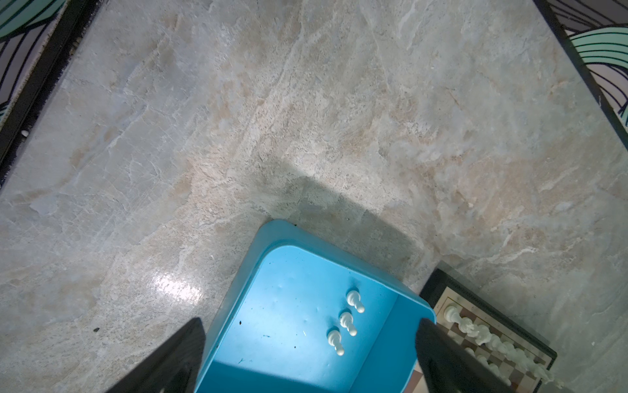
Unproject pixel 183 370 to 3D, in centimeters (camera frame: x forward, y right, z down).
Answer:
(7.8, -4.5, 5.6)

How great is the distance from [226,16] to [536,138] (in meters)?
0.381

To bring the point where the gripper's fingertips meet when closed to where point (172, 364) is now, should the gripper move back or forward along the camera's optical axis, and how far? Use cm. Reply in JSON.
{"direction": "back", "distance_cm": 2.2}

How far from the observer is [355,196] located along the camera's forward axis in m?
0.235

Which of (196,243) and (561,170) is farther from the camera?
(561,170)

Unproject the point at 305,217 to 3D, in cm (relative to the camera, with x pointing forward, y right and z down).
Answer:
(22.5, -0.5, 1.5)

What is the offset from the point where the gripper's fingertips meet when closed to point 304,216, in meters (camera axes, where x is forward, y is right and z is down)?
(0.130, -0.005, -0.037)

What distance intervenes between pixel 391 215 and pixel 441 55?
6.57 inches

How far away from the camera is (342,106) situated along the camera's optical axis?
0.216 meters

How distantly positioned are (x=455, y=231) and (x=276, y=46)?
0.279 metres

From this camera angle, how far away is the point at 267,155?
20.6 centimetres

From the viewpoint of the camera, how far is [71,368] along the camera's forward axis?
0.193 meters

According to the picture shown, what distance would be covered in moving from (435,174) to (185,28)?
0.901ft

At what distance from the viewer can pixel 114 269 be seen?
0.190 metres

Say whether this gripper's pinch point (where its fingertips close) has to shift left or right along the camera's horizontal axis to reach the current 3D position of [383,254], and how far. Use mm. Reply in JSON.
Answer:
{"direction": "right", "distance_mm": 86}

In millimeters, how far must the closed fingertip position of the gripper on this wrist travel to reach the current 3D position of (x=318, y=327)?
171

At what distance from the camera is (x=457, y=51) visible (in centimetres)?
23.7

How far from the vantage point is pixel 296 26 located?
7.66 inches

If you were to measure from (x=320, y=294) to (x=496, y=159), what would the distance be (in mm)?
265

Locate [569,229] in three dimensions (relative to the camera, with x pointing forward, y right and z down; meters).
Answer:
(0.330, 0.390, 0.038)

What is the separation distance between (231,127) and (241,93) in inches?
1.11

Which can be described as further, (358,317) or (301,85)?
(358,317)

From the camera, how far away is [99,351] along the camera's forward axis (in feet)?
0.645

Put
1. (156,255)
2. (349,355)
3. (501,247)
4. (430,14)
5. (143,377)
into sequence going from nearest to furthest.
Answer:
(143,377) < (156,255) < (430,14) < (349,355) < (501,247)

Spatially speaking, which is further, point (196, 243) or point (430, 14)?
point (430, 14)

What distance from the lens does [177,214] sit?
19.5 cm

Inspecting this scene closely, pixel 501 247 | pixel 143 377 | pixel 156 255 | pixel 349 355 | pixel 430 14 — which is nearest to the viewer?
pixel 143 377
